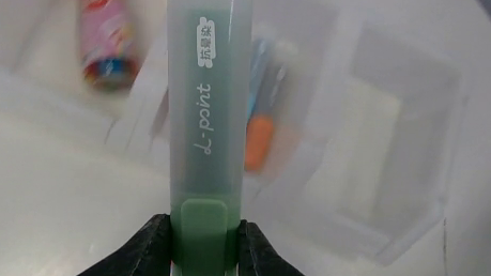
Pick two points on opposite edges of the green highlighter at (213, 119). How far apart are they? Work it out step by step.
Real size ~ 2.2 cm
Opposite edges: (170, 117), (245, 121)
Size in the image = sqrt((245 - 170)**2 + (121 - 117)**2) = 75 px
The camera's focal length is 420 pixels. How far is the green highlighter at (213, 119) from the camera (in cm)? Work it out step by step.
Depth = focal length * real size / size in the image = 420 * 2.2 / 75 = 12.3 cm
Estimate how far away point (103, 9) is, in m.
0.315
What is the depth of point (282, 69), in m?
0.384
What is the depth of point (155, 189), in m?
0.348
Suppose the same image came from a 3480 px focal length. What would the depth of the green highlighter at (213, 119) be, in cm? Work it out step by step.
Depth = focal length * real size / size in the image = 3480 * 2.2 / 75 = 102.1 cm
